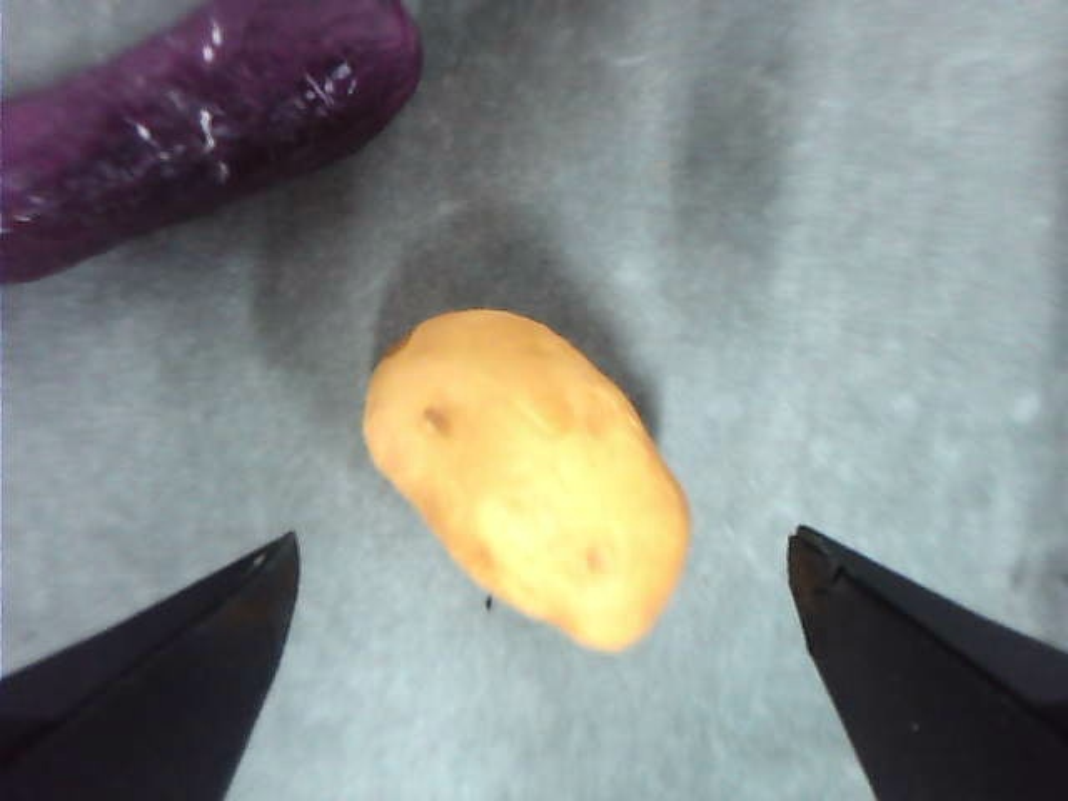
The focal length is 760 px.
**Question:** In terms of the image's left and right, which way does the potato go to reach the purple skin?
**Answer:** left

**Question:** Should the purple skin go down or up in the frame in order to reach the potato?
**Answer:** down

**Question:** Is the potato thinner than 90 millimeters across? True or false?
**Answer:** True

